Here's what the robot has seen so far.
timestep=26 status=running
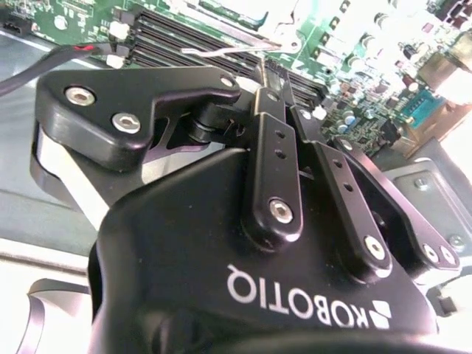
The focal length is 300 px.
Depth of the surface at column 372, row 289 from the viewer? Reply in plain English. Its depth is about 66 mm.
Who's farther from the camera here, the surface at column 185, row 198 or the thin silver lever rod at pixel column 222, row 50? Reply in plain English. That's the thin silver lever rod at pixel column 222, row 50.
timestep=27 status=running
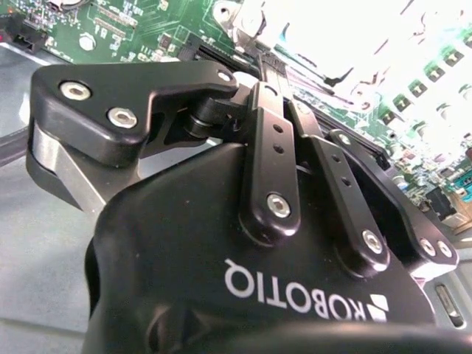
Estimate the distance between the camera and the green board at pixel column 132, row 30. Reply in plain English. Depth: 142 mm.
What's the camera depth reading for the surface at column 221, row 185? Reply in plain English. Roughly 70 mm from the viewpoint.
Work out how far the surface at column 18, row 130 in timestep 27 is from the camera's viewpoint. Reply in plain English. 106 mm.
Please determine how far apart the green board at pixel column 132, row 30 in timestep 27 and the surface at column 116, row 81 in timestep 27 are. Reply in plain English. 81 mm or so.
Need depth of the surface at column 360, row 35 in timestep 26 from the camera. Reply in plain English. Somewhere near 189 mm.
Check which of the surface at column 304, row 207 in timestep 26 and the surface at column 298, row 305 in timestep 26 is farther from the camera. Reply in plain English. The surface at column 304, row 207 in timestep 26 is further away.
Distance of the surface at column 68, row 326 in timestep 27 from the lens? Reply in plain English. The camera is 85 mm from the surface at column 68, row 326 in timestep 27.
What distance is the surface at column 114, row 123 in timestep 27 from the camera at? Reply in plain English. The depth is 68 mm.
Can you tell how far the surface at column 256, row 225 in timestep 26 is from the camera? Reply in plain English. 60 mm or so.
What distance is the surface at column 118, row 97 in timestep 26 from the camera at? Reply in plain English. Maybe 74 mm.
